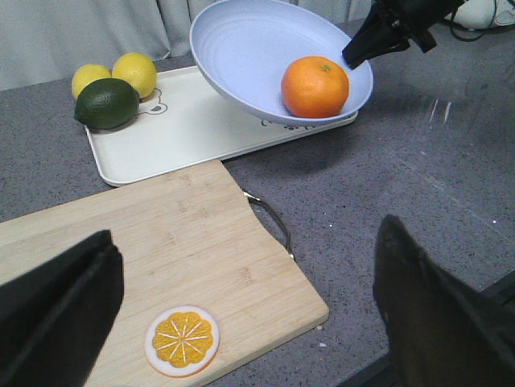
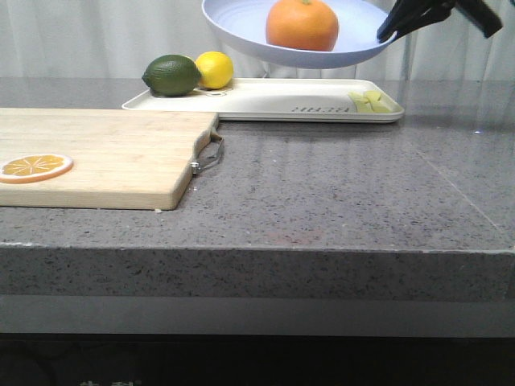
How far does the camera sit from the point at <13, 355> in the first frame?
0.064 m
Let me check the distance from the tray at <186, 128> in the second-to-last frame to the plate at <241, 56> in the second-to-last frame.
0.140 m
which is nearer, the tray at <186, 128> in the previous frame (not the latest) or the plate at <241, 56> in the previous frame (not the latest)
The plate
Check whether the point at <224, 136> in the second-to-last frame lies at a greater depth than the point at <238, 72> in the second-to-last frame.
Yes
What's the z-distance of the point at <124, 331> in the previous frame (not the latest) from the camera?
0.322 m
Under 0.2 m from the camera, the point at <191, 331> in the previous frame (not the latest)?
No
